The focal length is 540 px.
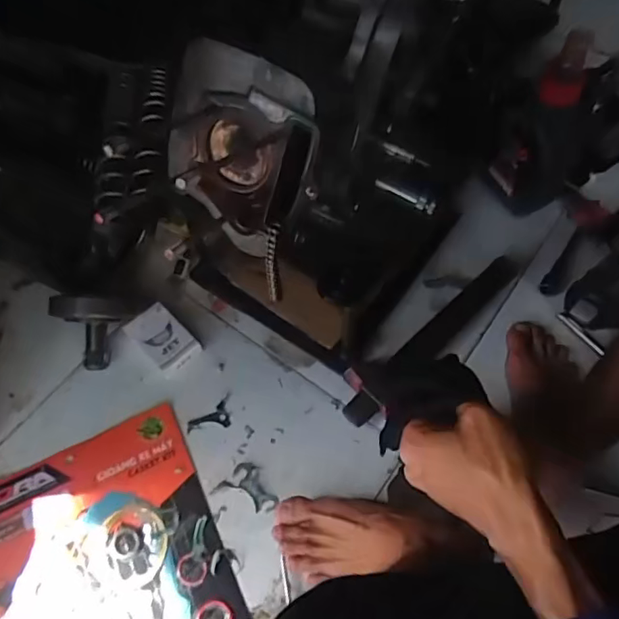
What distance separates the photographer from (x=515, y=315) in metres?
0.723

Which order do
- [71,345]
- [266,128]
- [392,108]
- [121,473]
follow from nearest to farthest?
[266,128] < [392,108] < [121,473] < [71,345]

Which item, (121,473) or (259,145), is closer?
(259,145)

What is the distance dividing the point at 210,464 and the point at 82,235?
34.6cm

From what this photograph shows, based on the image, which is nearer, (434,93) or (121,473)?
(434,93)

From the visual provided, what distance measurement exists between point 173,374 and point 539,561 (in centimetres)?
48.9

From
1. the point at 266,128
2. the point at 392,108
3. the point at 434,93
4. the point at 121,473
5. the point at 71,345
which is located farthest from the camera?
the point at 71,345

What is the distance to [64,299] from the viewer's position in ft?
2.105

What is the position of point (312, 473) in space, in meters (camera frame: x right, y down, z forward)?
(0.004, 0.192, 0.635)

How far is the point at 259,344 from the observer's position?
71.1 cm

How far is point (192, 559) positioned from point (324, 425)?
0.209 metres

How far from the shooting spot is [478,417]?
345 millimetres

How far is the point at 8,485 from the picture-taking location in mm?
632

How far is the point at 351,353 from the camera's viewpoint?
2.212 ft

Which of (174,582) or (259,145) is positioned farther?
(174,582)

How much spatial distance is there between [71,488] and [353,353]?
36.5 centimetres

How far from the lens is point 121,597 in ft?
1.884

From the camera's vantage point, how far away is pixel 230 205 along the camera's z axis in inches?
16.29

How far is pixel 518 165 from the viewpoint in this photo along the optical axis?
28.98 inches

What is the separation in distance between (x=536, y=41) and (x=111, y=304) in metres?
0.807

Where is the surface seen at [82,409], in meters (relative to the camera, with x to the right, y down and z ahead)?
(-0.280, 0.123, 0.667)

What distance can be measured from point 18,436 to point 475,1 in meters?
0.987

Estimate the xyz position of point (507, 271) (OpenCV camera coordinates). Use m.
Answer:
(0.272, -0.051, 0.741)
